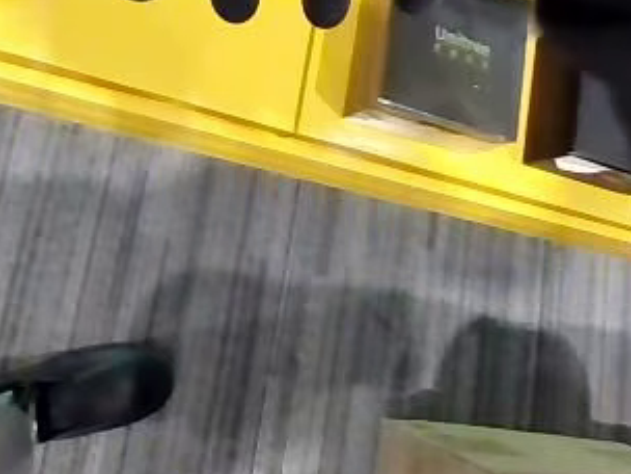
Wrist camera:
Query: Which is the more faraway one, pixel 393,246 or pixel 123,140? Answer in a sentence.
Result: Of the pair pixel 393,246 and pixel 123,140, the one farther out is pixel 393,246.
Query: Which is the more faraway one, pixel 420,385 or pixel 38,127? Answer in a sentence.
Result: Of the pair pixel 420,385 and pixel 38,127, the one farther out is pixel 420,385.
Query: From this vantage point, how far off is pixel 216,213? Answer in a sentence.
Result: The scene depth at pixel 216,213 is 23.7 inches.
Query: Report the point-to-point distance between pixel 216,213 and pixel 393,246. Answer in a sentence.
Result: As the crow flies, pixel 216,213 to pixel 393,246 is 7.3 inches.
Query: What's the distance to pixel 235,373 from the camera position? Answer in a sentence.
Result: By my estimate, pixel 235,373 is 23.6 inches from the camera.
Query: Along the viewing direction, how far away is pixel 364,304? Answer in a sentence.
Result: The z-distance from the camera to pixel 364,304 is 25.6 inches.
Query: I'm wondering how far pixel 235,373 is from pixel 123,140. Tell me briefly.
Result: Straight-line distance, pixel 123,140 to pixel 235,373: 9.2 inches.
